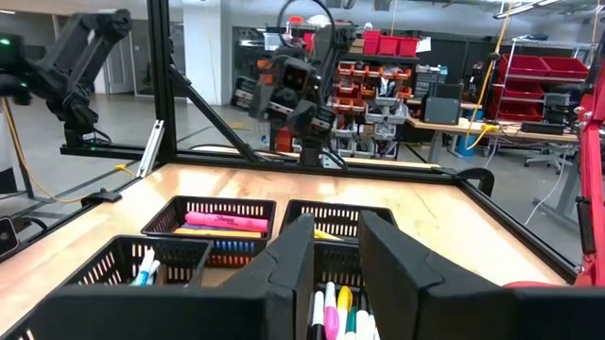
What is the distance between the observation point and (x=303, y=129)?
52.8 centimetres

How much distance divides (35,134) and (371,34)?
385.7 cm

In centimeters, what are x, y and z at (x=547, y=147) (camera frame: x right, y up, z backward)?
(288.3, 27.9, -359.4)

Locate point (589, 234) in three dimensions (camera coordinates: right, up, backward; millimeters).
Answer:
(284, -63, -303)

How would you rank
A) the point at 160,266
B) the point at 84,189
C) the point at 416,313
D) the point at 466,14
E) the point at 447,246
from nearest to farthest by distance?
the point at 416,313
the point at 160,266
the point at 447,246
the point at 84,189
the point at 466,14

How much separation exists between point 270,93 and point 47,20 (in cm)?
452.1

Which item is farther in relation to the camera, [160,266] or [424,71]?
[424,71]

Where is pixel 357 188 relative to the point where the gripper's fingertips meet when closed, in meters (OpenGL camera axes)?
(0.109, -0.019, -0.576)

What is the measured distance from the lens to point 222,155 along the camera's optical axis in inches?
31.33

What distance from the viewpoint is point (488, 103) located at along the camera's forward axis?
2.94 metres

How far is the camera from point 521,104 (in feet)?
9.45

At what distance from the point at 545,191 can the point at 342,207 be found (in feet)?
10.88

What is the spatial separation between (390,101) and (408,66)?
0.25m

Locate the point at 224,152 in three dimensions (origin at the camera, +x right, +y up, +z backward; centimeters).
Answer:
(-21.0, 5.0, -81.5)

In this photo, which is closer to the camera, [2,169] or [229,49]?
[2,169]

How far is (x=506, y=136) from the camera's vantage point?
6.899ft

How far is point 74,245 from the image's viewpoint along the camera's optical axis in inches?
16.17

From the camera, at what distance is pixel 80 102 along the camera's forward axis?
0.67 metres

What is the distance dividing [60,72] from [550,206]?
330.1cm

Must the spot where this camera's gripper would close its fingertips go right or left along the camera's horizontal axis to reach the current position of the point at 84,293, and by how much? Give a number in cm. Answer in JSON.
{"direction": "left", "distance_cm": 3.6}

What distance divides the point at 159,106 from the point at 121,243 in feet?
1.49

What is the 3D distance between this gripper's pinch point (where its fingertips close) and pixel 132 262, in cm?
32.8

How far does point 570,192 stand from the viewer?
92.85 inches

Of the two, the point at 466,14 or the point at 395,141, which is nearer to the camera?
the point at 395,141

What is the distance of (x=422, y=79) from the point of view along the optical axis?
227.4 cm

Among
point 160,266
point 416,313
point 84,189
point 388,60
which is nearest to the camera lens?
point 416,313

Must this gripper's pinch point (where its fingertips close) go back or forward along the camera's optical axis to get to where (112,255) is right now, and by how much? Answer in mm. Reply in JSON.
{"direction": "forward", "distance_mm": 222}
